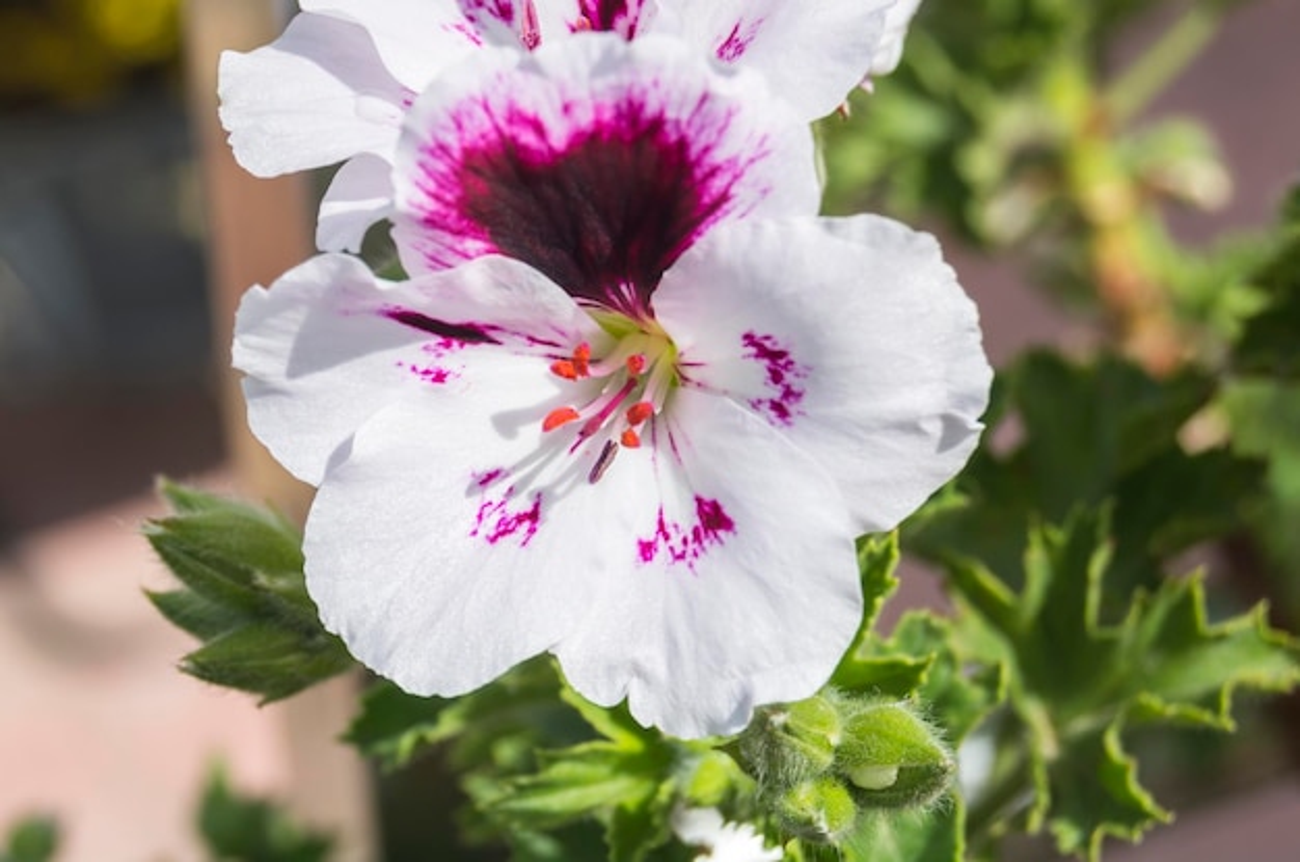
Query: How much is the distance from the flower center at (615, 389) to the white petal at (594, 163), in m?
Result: 0.021m
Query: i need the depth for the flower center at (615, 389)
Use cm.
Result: 18.1cm
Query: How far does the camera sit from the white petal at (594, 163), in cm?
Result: 16.7cm
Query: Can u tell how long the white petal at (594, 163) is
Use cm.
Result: 2.7cm
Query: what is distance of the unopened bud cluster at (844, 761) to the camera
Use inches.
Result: 7.1in
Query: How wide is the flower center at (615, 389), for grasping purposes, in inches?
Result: 0.3in
